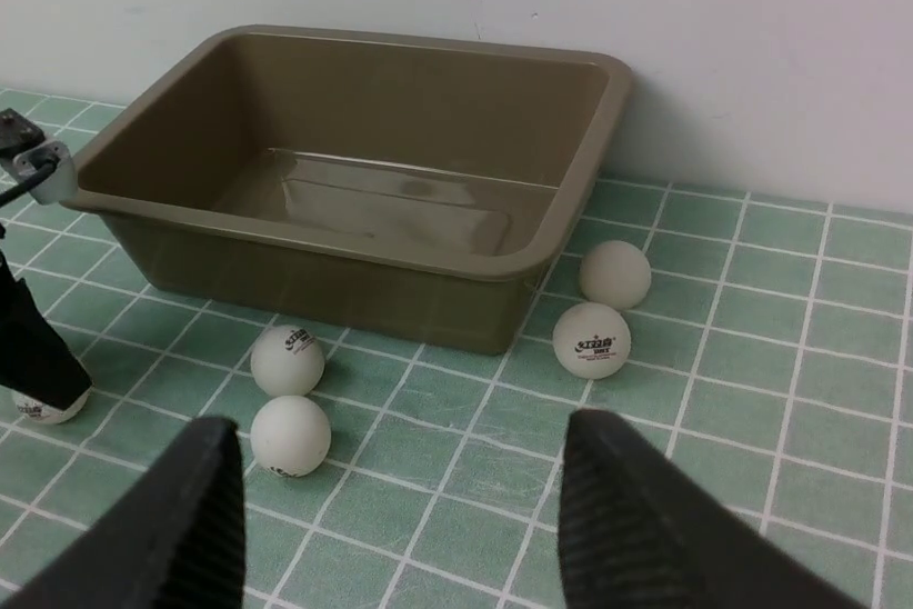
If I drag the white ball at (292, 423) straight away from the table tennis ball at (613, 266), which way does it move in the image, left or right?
Left

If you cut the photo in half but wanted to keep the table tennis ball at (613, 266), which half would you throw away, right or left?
Left

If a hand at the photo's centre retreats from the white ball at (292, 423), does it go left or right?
Right

